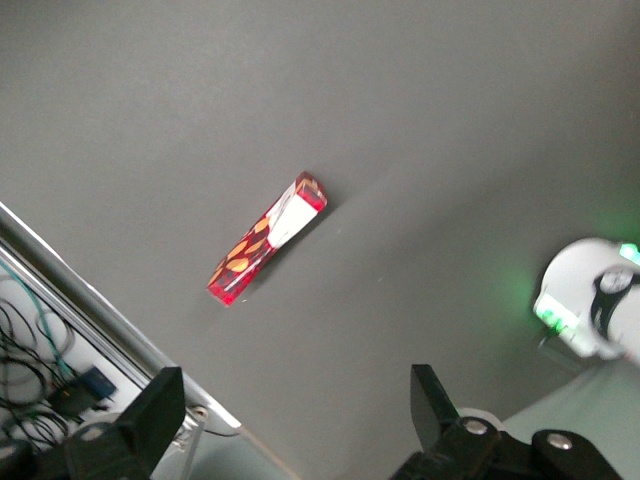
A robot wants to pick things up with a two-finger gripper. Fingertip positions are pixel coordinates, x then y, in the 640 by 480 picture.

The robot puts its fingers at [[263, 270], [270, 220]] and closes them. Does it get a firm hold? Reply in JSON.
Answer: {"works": false, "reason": "finger_hits_object"}

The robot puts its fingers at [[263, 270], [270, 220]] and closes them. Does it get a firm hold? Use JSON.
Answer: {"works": false, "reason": "finger_hits_object"}

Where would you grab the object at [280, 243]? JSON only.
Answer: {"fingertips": [[261, 209], [300, 243]]}

